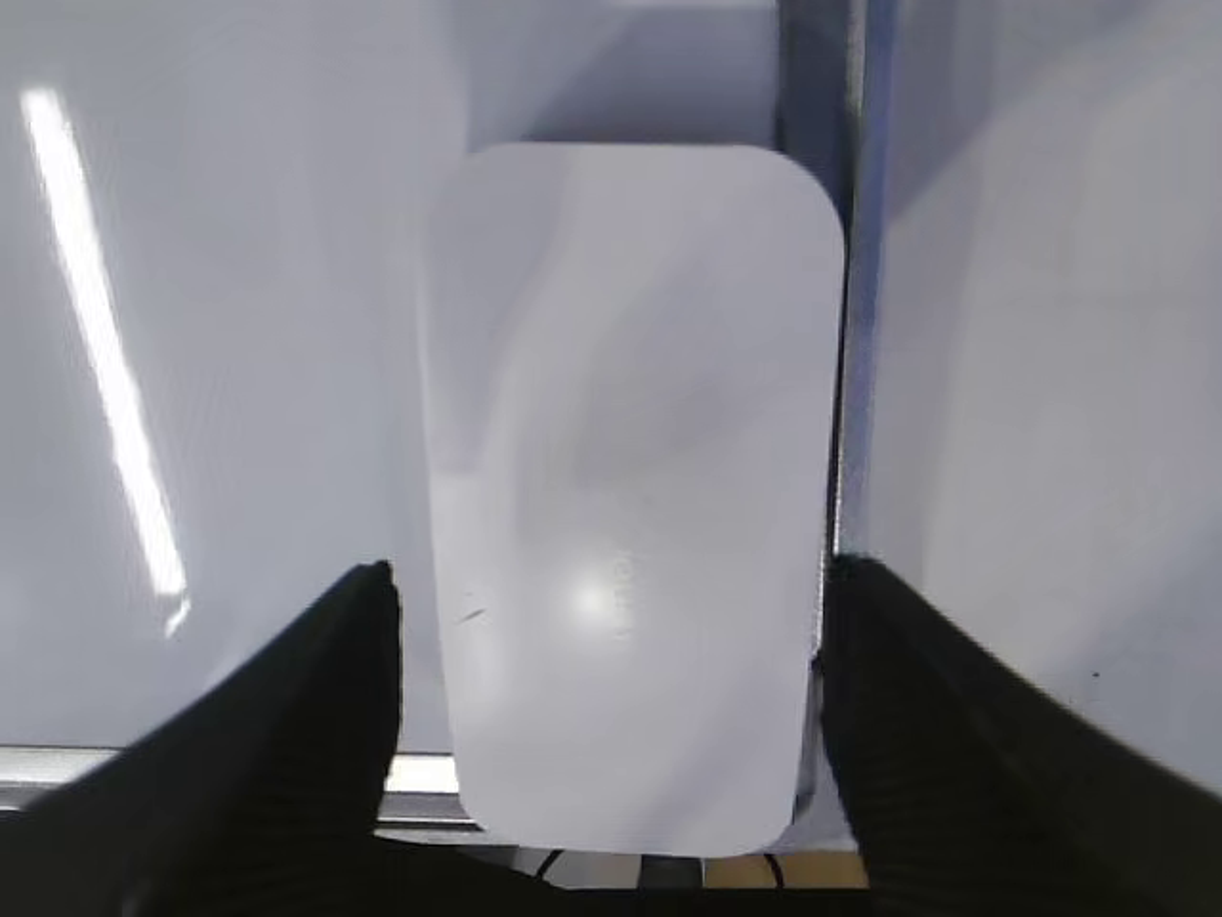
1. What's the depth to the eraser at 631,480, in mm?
Roughly 152 millimetres.
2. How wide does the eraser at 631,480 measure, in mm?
Roughly 65 millimetres.
